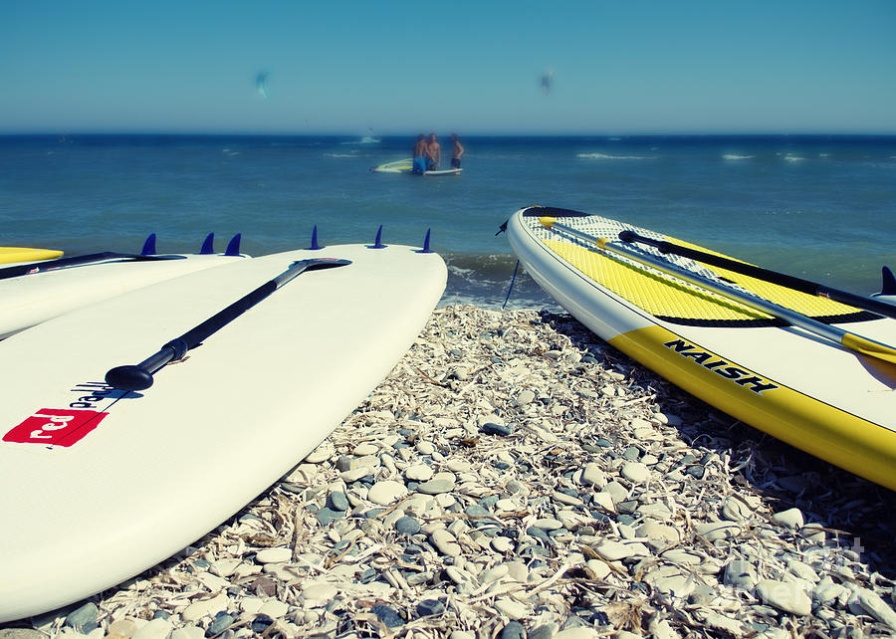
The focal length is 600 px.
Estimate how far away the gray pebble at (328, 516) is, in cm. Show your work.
Opposite edges: (319, 523), (344, 512)
Real span ≈ 9.6 cm
Apparent span = √((344 − 319)² + (523 − 512)²) = 27 px
Depth = focal length × real span / apparent span = 600 × 9.6 / 27 = 213.3 cm
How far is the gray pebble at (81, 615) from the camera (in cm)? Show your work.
Opposite edges: (64, 622), (97, 622)
Real span ≈ 8.7 cm
Apparent span = 97 − 64 = 33 px
Depth = focal length × real span / apparent span = 600 × 8.7 / 33 = 158.2 cm
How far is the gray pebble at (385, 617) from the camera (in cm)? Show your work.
Opposite edges: (375, 605), (401, 626)
Real span ≈ 9.1 cm
Apparent span = √((401 − 375)² + (626 − 605)²) = 33 px
Depth = focal length × real span / apparent span = 600 × 9.1 / 33 = 165.5 cm
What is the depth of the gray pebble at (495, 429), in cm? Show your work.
Opposite edges: (480, 428), (510, 431)
Real span ≈ 13.9 cm
Apparent span = √((510 − 480)² + (431 − 428)²) = 30 px
Depth = focal length × real span / apparent span = 600 × 13.9 / 30 = 278.0 cm
